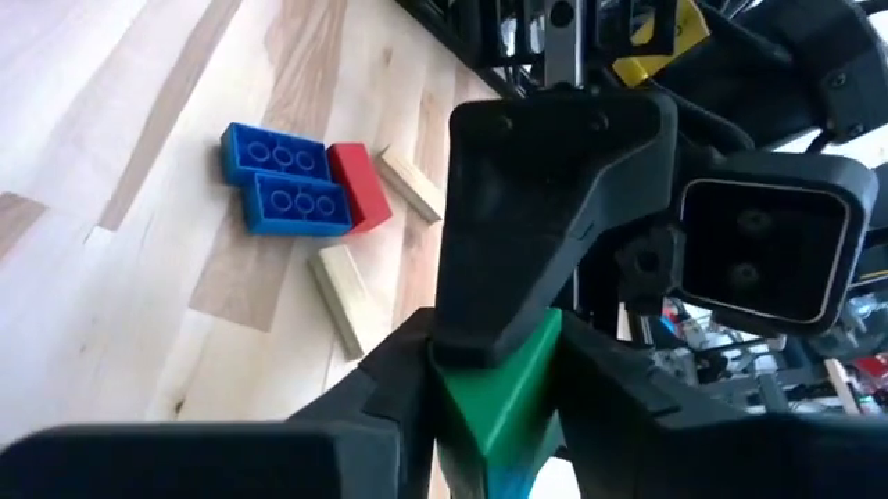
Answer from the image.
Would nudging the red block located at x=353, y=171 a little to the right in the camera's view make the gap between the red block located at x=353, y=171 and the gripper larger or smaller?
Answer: Smaller.
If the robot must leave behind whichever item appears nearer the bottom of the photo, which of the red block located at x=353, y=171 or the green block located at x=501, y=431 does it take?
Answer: The red block.
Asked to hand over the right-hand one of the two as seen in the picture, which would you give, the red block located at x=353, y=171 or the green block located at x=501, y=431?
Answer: The green block.
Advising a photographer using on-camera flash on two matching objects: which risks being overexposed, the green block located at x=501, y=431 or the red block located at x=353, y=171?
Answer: The green block.
